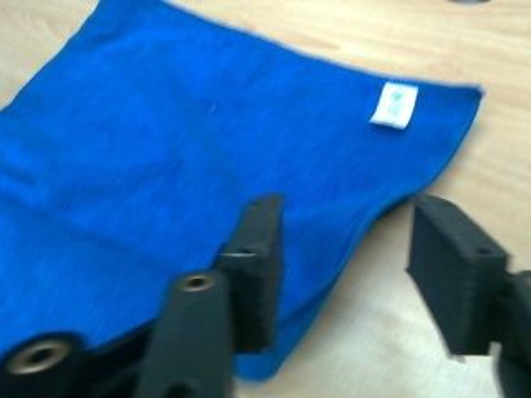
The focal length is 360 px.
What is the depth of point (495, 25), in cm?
24.9
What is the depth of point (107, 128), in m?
0.228
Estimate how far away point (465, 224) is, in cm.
8.3
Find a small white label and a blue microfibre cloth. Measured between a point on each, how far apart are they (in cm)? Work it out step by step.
Small white label: at (399, 95), depth ≈ 21.5 cm
Blue microfibre cloth: at (176, 120), depth ≈ 22.4 cm
Offset in the image plane ≈ 13.7 cm
Depth offset = 22.4 − 21.5 = 0.9 cm
Straight-line distance = √(offset in the image plane² + depth offset²) = √(13.7² + 0.9²) = 13.7 cm
